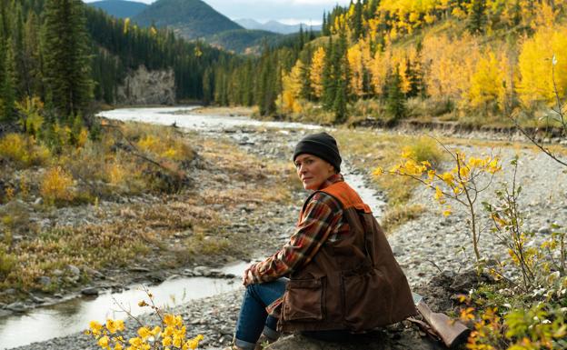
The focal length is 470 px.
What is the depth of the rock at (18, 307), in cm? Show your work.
Endpoints: (6, 306), (27, 308)
Actual size ≈ 38.3 cm
Size in the image = √((27 - 6)² + (308 - 306)²) = 21 px
Depth = focal length · actual size / size in the image = 470 · 38.3 / 21 = 857.2 cm
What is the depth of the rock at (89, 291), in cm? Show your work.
Endpoints: (80, 292), (99, 290)
Actual size ≈ 37.3 cm
Size in the image = √((99 - 80)² + (292 - 290)²) = 19 px
Depth = focal length · actual size / size in the image = 470 · 37.3 / 19 = 922.7 cm
